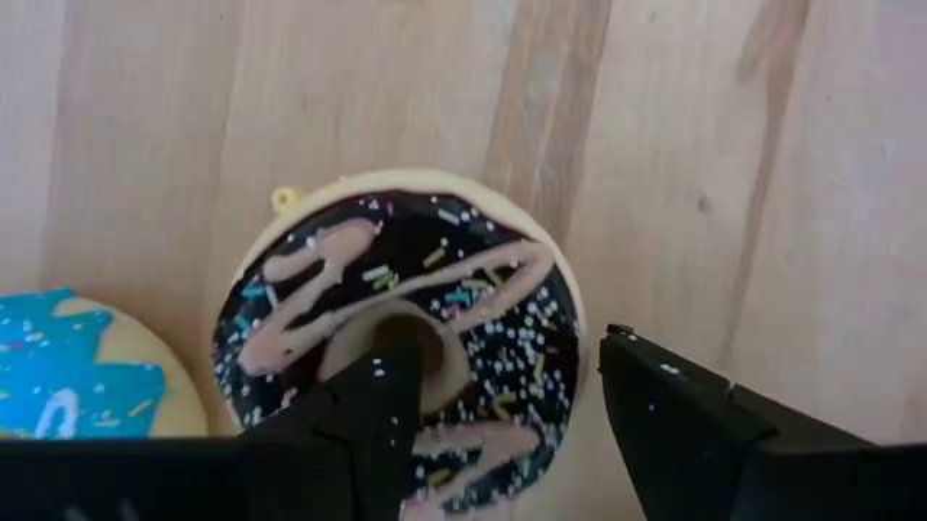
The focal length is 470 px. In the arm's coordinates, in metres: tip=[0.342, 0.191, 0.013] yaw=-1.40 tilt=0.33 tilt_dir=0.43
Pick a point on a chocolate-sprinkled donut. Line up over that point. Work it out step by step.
Chocolate-sprinkled donut: pixel (507, 345)
Where the gripper would land: (511, 342)
Offset right in the image ≈ -0.001 m
Offset up in the image ≈ 0.002 m
Image right, in the arm's axes = (cos(yaw), sin(yaw)) = (cos(-1.40), sin(-1.40)) = (0.170, -0.985)
Image up, in the arm's axes = (-sin(yaw), cos(yaw)) = (0.985, 0.170)
Move = offset right × image right + offset up × image up = -0.001 × (0.170, -0.985) + 0.002 × (0.985, 0.170) = (0.002, 0.001) m
Goal = tip + move = (0.342, 0.191) + (0.002, 0.001) = (0.344, 0.192) m
Distance to move = √(0.002² + 0.001²) = 0.002 m
Lined up before the move (within 0.02 m)? 0.002 < 0.02, so yes
